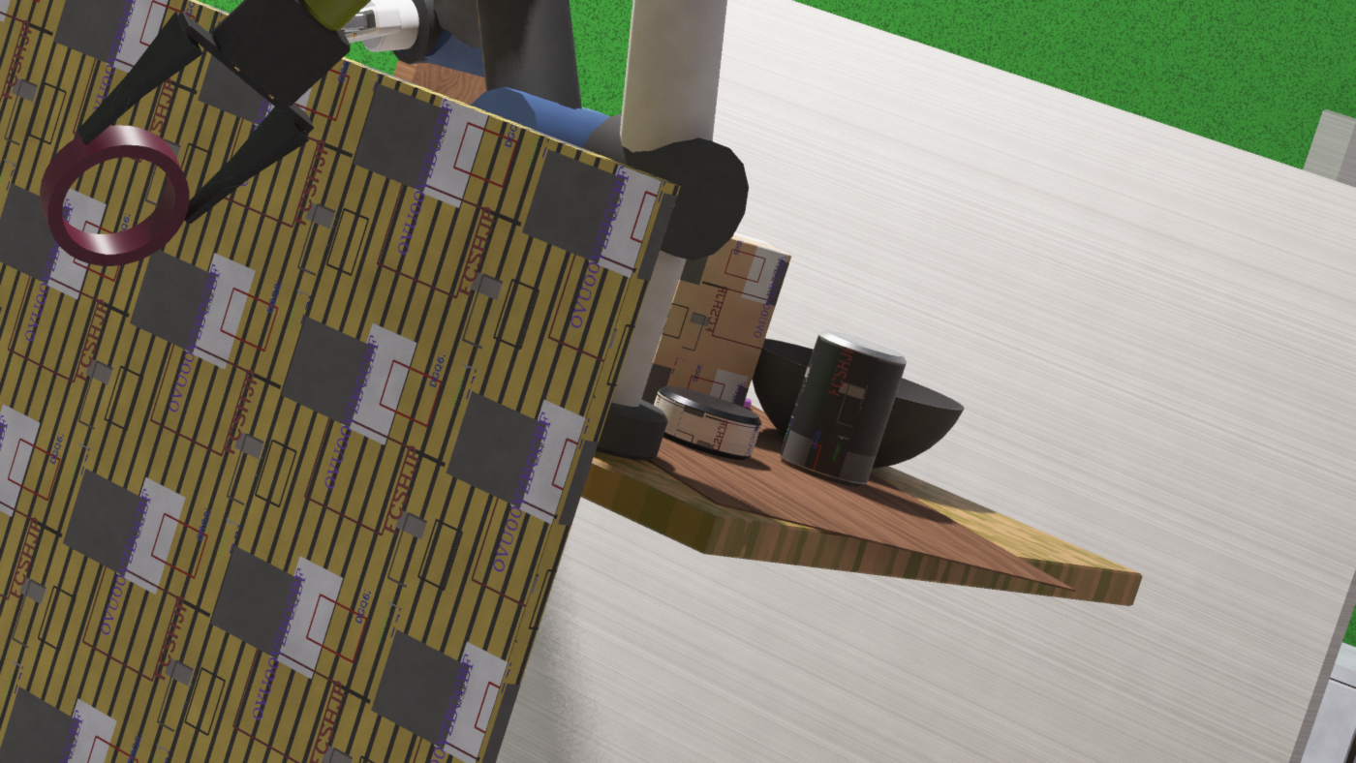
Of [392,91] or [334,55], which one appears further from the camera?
[392,91]

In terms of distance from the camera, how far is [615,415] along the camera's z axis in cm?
280.3

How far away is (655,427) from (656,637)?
3.368 ft

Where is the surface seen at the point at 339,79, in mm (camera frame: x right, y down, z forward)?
(-239, -213, 2724)

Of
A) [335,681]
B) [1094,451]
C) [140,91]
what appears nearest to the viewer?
[140,91]

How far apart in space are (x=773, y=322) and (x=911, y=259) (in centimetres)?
17.3

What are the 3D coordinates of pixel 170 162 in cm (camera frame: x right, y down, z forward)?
(-33.4, -14.4, 253.8)

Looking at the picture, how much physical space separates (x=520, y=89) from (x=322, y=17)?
0.855 metres

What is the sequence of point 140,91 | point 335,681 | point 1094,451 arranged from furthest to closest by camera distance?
point 1094,451 → point 335,681 → point 140,91

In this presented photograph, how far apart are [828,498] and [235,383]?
0.484m

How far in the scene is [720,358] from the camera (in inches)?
124.88

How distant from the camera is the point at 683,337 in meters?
3.155

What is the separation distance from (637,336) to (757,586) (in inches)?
38.20

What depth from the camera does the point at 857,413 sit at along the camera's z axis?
304.7 cm

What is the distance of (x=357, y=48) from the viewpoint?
18.875 feet

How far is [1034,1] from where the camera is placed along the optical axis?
20.037 feet

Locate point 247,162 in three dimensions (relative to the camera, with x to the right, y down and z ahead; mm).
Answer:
(-286, -146, 2567)

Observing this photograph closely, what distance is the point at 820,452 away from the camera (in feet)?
10.008

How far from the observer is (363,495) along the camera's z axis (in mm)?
2664

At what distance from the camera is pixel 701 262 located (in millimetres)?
3146

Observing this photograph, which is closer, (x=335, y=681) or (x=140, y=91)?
(x=140, y=91)

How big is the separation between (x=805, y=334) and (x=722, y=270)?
60.9 cm

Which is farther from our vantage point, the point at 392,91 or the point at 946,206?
the point at 946,206
